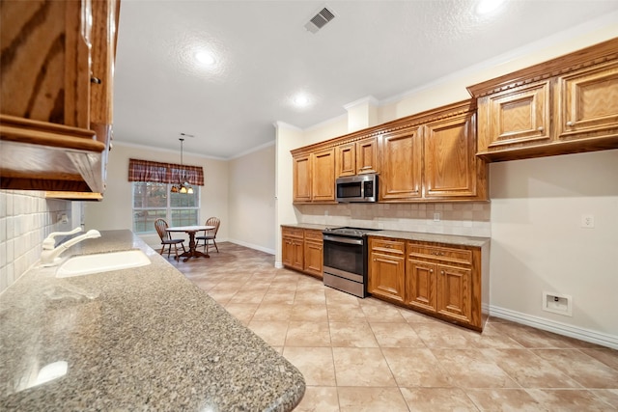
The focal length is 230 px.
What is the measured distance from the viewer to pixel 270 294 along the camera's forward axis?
3.09 m

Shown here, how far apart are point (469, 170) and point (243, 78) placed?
2.80 meters

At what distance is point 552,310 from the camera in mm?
2150

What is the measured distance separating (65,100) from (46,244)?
1.49 metres

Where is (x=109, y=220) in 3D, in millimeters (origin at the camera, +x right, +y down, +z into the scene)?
(-4728, 343, 5473)

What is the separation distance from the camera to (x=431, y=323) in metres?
2.32

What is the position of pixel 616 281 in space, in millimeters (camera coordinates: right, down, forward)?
(2539, 622, 1905)

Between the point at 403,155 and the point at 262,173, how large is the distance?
12.7 feet

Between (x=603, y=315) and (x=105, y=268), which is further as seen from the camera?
(x=603, y=315)

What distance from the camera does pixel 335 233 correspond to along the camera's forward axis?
326 cm

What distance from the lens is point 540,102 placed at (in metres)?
1.90

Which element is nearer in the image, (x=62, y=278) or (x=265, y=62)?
(x=62, y=278)

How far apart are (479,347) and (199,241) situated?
262 inches

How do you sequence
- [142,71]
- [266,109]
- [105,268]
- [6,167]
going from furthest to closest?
[266,109]
[142,71]
[105,268]
[6,167]

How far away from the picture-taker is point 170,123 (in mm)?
4406

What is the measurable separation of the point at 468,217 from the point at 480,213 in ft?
0.39

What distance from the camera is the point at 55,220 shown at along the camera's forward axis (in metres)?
1.72

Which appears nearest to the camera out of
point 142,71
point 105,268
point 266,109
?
point 105,268

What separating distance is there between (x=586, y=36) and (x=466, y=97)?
0.93m

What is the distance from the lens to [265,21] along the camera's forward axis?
6.64 feet

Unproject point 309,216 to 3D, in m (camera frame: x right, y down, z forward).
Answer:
(0.01, 0.21, 4.61)

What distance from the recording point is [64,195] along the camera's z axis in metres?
1.39

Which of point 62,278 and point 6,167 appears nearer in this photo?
point 6,167
